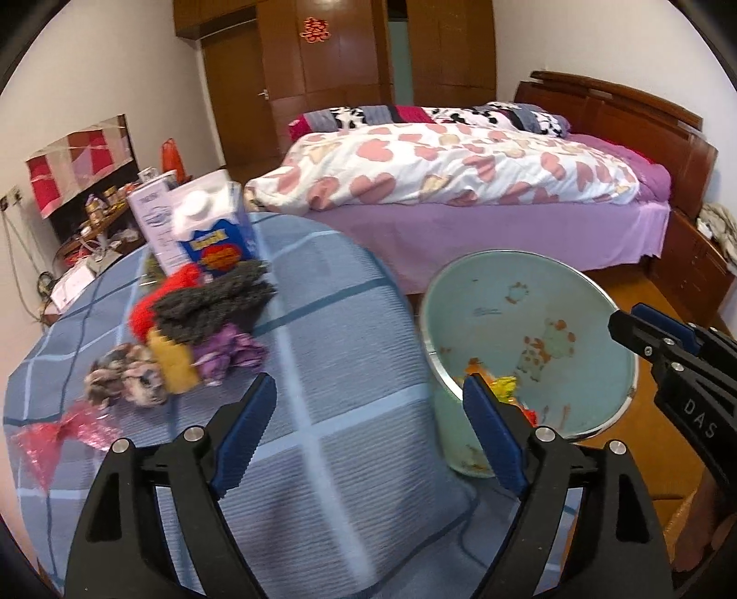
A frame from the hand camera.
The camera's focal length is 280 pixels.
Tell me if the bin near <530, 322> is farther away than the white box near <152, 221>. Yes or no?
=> Yes
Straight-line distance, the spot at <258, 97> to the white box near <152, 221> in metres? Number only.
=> 3.670
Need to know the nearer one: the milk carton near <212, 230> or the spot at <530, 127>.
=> milk carton near <212, 230>
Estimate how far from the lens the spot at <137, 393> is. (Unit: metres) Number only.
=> 0.153
